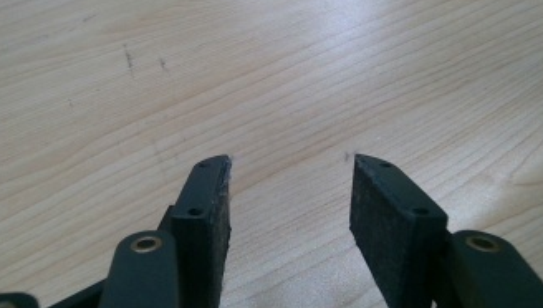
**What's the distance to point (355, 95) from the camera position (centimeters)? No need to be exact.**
Roughly 20 centimeters.

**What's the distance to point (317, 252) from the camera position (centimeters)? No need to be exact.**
Roughly 15 centimeters.

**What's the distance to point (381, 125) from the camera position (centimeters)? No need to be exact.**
Roughly 19 centimeters.

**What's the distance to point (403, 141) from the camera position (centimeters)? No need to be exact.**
Roughly 18 centimeters.

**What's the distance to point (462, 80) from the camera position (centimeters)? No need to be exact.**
Roughly 20 centimeters.

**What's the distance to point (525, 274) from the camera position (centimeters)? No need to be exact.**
Roughly 6 centimeters.

